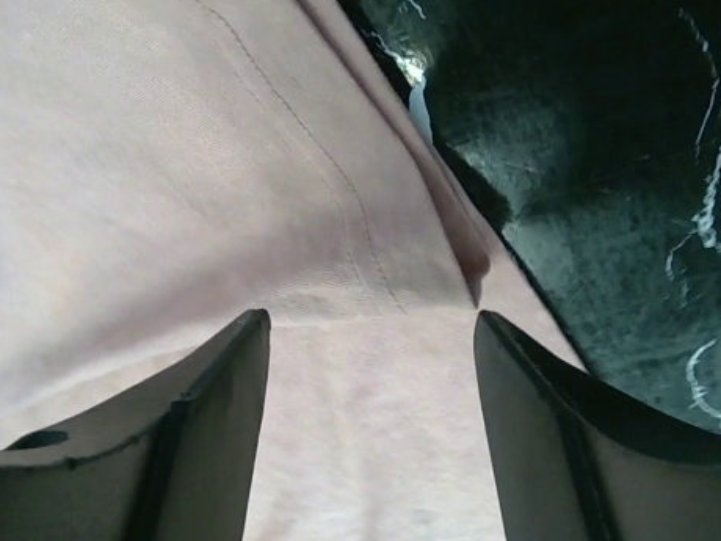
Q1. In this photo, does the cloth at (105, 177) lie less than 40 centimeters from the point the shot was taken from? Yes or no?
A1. yes

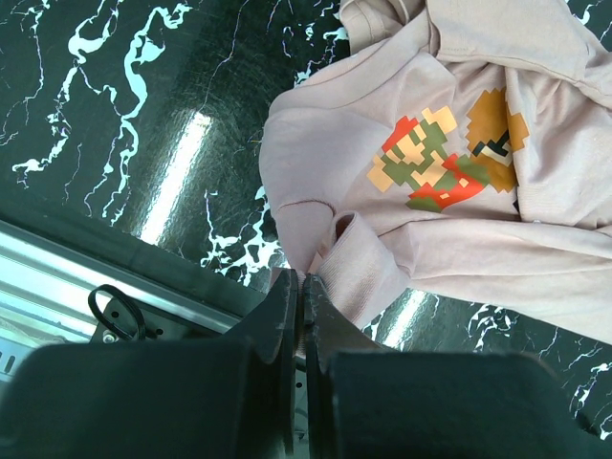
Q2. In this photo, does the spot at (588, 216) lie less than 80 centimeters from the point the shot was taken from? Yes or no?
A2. yes

